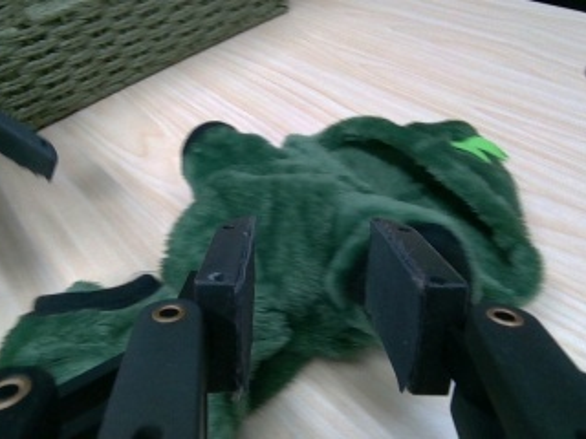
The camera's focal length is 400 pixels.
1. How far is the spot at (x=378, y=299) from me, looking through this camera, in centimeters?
9.6 cm
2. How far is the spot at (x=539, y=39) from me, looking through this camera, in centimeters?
33.4 cm
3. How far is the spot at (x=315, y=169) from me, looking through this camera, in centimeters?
19.4 cm
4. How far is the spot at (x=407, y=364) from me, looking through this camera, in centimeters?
7.9 cm
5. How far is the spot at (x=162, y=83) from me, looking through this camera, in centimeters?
33.5 cm
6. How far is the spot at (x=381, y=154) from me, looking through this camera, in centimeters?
21.9 cm
